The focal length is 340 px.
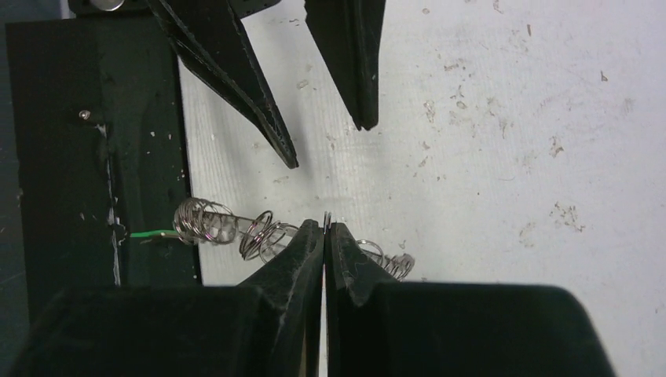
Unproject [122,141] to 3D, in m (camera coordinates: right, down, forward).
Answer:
(-0.180, -0.040, 0.293)

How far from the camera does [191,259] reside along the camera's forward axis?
29.1 centimetres

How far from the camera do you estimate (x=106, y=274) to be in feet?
0.93

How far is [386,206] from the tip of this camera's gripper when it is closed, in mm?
172

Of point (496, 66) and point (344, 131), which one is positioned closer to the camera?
point (344, 131)

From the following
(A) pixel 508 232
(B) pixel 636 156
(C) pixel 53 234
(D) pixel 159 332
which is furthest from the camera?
(B) pixel 636 156

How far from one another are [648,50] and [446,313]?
0.48 metres

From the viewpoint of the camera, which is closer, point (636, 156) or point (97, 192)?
point (97, 192)

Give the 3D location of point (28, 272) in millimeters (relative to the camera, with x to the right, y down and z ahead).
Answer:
(-248, 70, 276)

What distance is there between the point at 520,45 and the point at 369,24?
27.8cm

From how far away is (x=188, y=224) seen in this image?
29.1 cm

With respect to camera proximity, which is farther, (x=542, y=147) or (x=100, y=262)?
(x=542, y=147)

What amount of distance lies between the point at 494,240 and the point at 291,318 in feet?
0.99

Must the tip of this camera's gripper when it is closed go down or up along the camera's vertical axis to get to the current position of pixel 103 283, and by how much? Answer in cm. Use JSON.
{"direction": "down", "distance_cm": 6.1}

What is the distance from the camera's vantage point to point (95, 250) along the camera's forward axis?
28.3cm

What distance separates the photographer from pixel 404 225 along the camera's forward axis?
1.025ft

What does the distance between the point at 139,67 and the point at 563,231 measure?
42.4 cm

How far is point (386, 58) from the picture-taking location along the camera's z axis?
325 millimetres

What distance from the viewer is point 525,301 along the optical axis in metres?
0.03

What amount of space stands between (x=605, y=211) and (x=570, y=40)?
0.586 ft

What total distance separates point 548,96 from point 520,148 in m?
0.06

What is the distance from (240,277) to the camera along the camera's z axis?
29.5 cm

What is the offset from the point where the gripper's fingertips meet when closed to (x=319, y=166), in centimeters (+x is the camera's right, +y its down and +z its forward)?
(-0.7, -3.8, 16.0)

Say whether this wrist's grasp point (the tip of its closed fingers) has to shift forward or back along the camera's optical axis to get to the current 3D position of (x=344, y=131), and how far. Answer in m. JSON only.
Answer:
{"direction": "forward", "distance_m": 0.165}

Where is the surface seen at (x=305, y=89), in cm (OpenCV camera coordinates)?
(-2.3, -9.1, 31.5)

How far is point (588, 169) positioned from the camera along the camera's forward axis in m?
0.34

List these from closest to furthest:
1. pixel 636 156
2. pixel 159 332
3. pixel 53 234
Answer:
pixel 159 332 → pixel 53 234 → pixel 636 156
